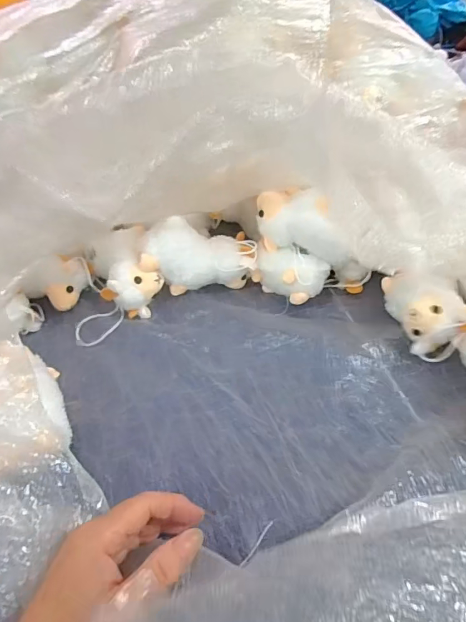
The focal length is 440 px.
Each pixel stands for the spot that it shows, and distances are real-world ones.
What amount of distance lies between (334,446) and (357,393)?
59 millimetres

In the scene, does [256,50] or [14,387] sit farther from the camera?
[256,50]

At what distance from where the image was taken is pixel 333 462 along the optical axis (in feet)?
1.195

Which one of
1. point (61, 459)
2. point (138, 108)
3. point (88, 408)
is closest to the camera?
point (61, 459)

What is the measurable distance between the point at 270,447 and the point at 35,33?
536mm

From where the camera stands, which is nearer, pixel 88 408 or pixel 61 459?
pixel 61 459

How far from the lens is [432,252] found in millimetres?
405

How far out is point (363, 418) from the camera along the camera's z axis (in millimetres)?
395

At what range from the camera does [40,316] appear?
48.4 centimetres

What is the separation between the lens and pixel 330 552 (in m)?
0.255

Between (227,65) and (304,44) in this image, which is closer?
(227,65)

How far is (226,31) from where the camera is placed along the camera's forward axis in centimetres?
46.3

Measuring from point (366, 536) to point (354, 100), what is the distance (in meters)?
0.316

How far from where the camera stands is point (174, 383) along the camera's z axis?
423 mm

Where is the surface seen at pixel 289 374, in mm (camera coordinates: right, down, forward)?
(54, 61, 424)

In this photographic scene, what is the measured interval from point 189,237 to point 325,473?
0.262 m

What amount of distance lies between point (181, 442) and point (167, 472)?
0.094 feet

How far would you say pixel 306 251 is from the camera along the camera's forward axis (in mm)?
477

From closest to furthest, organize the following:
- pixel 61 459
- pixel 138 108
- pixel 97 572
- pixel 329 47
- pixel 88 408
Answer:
pixel 97 572 < pixel 61 459 < pixel 138 108 < pixel 88 408 < pixel 329 47

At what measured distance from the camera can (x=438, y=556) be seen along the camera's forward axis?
11.16 inches

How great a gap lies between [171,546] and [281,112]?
0.313 m

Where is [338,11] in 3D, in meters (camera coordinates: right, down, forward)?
(0.119, -0.339, 0.500)

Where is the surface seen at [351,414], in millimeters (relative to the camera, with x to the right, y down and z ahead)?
(106, 93, 397)
